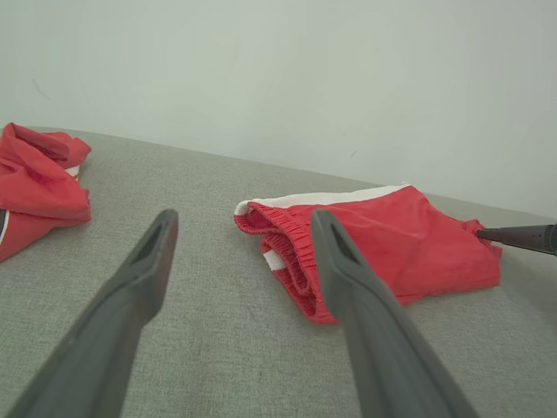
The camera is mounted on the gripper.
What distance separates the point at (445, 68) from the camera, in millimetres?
It's roughly 588 millimetres from the lens.
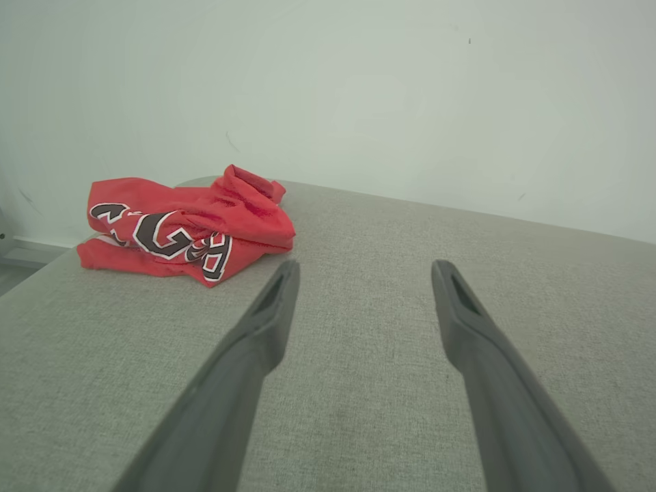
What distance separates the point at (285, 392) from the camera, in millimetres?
It's roughly 210 millimetres from the lens.
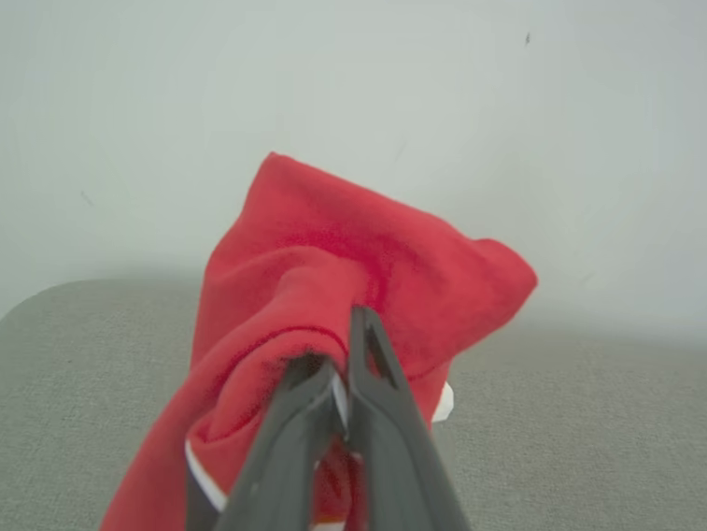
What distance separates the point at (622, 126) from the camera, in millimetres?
It's roughly 388 millimetres from the lens.
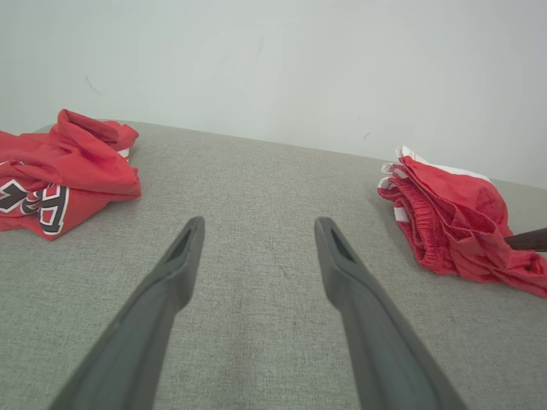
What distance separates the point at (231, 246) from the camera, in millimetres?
It's roughly 227 millimetres from the lens.
